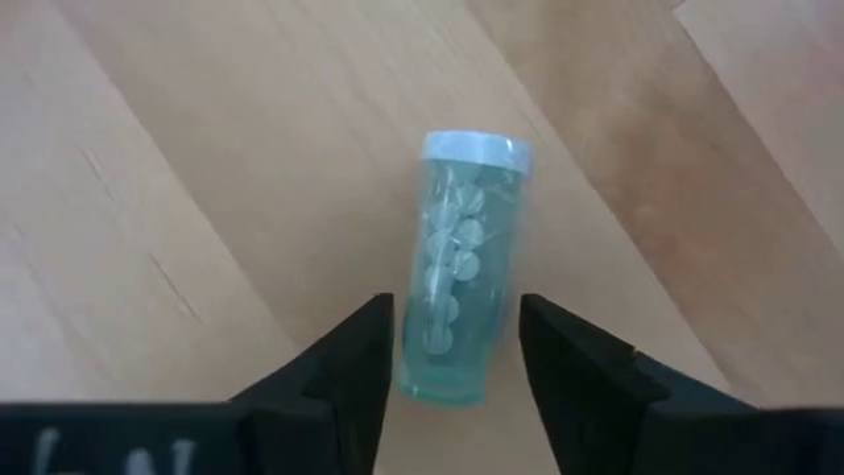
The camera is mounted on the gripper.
Prompt: Could you work out the full three-part move from my fingertips to the pale teal medicine bottle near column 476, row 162 (centimetres)?
Response: right 0.1 cm; up 3.8 cm; back 0.2 cm

